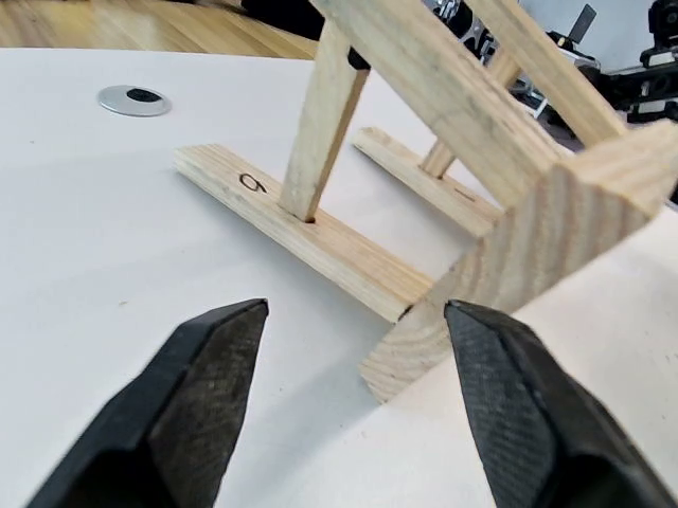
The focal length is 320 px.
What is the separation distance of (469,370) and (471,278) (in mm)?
35

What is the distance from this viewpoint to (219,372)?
0.07 m

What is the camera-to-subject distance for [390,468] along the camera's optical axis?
148 mm

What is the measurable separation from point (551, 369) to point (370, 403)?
0.12 m

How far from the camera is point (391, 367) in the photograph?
14.6cm

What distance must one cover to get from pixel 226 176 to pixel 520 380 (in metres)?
0.23

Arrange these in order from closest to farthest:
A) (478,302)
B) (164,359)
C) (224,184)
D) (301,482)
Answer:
(164,359) → (478,302) → (301,482) → (224,184)

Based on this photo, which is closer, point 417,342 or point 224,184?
point 417,342

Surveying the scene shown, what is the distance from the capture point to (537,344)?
0.216ft

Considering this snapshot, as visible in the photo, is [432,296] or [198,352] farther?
[432,296]

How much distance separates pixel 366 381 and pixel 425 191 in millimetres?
230

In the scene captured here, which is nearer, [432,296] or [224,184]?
[432,296]

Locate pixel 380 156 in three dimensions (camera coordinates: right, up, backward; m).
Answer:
(0.036, 0.134, -0.353)

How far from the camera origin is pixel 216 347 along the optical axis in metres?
0.07

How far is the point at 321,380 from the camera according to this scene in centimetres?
16.7

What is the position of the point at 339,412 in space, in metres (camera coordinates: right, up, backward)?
(-0.004, -0.067, -0.159)

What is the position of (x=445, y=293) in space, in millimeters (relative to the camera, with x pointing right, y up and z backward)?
(34, -6, -112)

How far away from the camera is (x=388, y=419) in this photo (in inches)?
6.46

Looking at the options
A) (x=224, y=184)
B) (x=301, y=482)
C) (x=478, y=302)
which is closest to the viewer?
(x=478, y=302)

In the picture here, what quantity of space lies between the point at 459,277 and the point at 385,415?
0.304ft

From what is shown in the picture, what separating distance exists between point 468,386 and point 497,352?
0.065 ft

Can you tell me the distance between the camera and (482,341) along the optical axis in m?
0.07

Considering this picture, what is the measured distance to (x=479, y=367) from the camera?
0.252 feet
